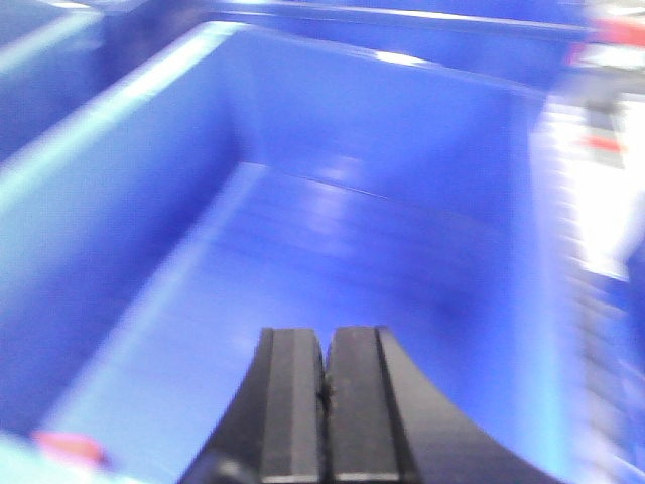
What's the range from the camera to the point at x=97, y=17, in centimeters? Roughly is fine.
55
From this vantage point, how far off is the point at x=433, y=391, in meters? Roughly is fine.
0.09
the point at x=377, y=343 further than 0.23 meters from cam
No.
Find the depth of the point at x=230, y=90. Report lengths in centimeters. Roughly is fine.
58
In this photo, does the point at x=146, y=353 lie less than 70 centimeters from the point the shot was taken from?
Yes.
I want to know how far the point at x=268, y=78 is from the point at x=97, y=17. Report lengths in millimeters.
198
